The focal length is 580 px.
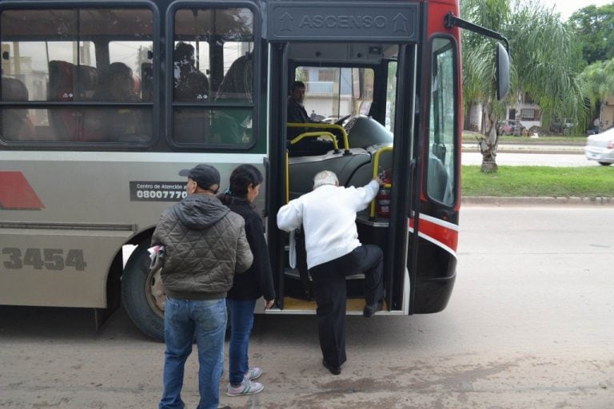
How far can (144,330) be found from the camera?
15.8 feet

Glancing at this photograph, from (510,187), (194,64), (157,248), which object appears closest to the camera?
(157,248)

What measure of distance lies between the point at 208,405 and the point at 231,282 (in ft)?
2.51

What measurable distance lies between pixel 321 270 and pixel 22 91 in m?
2.68

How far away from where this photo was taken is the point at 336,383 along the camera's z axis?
4.19 metres

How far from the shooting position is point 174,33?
14.4 feet

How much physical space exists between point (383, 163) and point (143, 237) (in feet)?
6.77

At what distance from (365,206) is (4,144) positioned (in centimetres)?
282

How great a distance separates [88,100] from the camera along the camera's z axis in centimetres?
447

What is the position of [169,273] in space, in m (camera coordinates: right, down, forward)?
(-0.74, 0.38, 3.17)

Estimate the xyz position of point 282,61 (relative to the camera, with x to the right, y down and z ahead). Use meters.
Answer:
(-0.18, -1.07, 4.39)

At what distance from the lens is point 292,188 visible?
5.60 m

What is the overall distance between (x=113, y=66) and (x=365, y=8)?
6.36 ft

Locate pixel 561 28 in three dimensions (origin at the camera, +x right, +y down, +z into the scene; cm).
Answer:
(551, -382, 1265)

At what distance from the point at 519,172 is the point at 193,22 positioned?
13.4 meters

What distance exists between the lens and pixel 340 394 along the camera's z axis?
402 cm

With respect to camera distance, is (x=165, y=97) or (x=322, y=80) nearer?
(x=165, y=97)

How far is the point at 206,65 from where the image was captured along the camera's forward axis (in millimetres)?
4410

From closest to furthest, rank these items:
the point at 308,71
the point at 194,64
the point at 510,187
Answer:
1. the point at 194,64
2. the point at 308,71
3. the point at 510,187

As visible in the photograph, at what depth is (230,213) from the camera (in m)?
3.25

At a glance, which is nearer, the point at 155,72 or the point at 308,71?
the point at 155,72

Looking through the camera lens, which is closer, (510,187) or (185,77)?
(185,77)

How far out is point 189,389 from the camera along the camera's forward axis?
4074 millimetres
